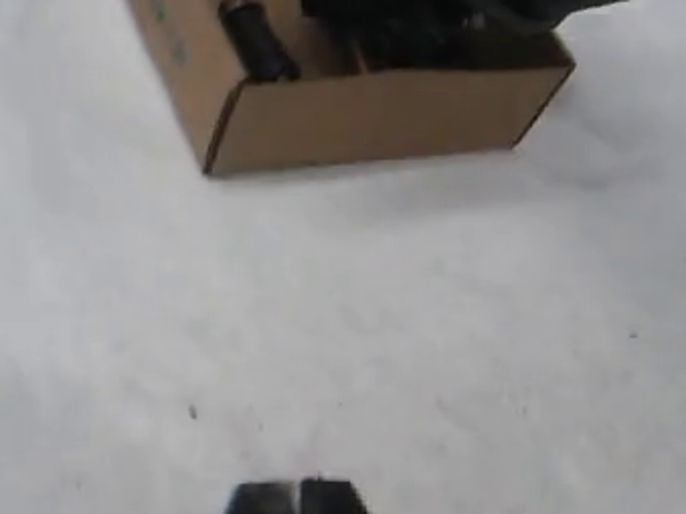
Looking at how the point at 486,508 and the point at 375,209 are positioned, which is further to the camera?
the point at 375,209

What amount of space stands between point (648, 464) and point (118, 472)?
193 mm

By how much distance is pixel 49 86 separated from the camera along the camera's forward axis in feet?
1.242

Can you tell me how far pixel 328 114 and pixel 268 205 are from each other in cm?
4.2

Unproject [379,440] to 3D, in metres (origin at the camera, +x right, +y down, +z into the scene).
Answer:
(0.012, 0.061, 0.333)

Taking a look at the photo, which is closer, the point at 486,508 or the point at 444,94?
the point at 486,508

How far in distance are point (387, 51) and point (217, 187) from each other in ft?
0.318

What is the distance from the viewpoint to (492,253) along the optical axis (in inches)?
16.11

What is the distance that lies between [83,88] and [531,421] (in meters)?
0.211

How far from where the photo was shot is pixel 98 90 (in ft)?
1.270

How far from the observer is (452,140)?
429mm

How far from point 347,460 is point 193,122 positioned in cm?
14.4

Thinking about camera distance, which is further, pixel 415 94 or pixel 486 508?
pixel 415 94

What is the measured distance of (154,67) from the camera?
0.407m

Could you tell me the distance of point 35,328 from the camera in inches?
12.29

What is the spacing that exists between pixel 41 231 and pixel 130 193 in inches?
1.51

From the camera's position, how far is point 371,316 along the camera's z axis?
0.365 meters

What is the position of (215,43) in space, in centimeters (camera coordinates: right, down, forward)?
(-4.6, -7.7, 36.2)

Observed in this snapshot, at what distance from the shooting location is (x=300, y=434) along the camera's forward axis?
0.324 m

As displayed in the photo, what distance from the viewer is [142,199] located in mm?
361

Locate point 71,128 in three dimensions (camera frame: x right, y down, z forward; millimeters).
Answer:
(-101, -48, 370)
